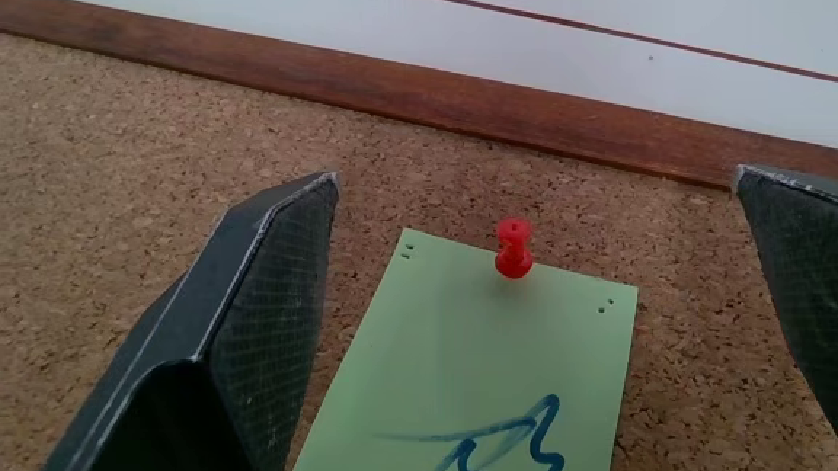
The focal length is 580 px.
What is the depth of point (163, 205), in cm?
13.7
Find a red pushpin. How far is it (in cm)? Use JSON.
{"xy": [512, 246], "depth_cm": 11.9}
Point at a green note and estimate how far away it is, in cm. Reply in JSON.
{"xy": [473, 396], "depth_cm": 10.7}
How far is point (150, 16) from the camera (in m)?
0.178
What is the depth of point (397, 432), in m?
0.104
